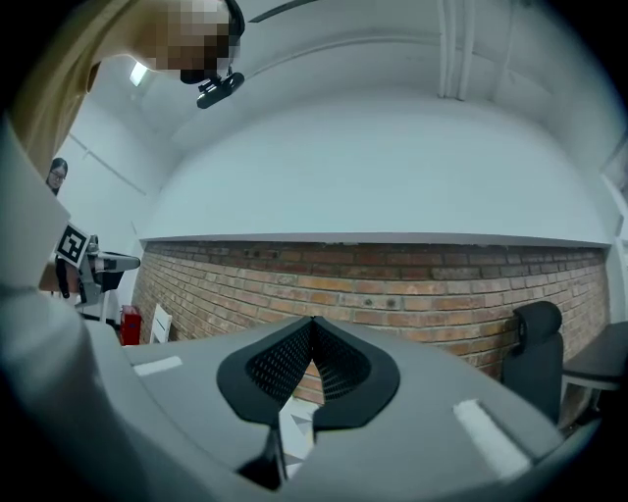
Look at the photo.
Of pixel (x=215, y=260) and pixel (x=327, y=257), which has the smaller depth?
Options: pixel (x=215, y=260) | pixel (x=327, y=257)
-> pixel (x=327, y=257)
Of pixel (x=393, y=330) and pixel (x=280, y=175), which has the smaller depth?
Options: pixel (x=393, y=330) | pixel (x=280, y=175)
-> pixel (x=393, y=330)
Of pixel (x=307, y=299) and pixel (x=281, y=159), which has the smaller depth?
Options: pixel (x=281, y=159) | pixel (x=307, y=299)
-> pixel (x=307, y=299)
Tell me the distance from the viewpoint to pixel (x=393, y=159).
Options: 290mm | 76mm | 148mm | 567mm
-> 567mm
